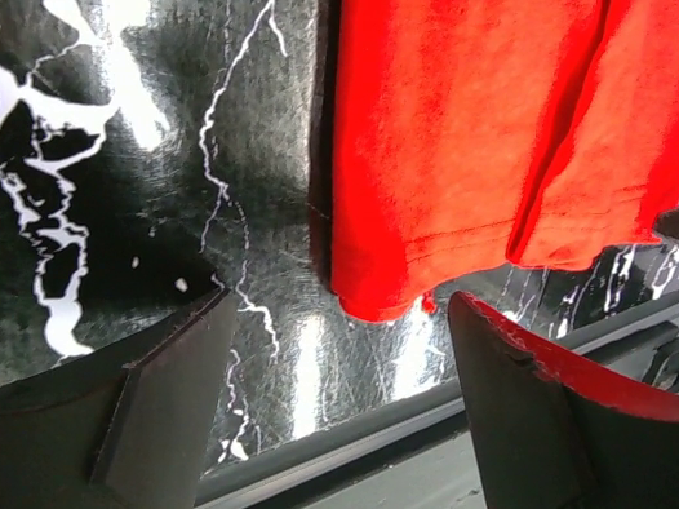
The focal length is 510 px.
1. Depth to the metal rail at pixel column 381, row 445, please. I need it in inches.
9.7
2. Estimate the real-world distance between pixel column 38, row 327 and the metal rail at pixel column 381, row 445. I need it in inches.
6.7
3. Can you estimate how far pixel column 669, row 385 is from pixel column 575, row 459 in inches?
16.7
4. How far away does pixel column 669, row 385 sit from the point where this was shot in inches?
16.3
5. How far off is pixel column 575, row 459 from whoever took this picture in inches?
2.8
6. Along the viewing direction, how far away is pixel column 45, row 290 in inches?
4.9
